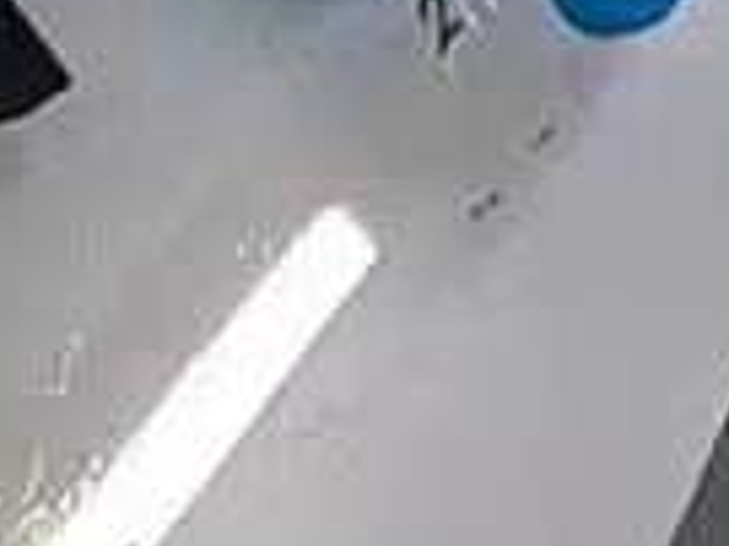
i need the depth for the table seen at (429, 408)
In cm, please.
37.9 cm
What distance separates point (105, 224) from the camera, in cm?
30.2 cm
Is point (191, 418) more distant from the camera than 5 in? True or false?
True
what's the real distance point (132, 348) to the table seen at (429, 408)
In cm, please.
11.1 cm
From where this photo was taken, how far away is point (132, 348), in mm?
306 mm
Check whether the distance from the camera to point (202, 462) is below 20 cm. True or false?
False
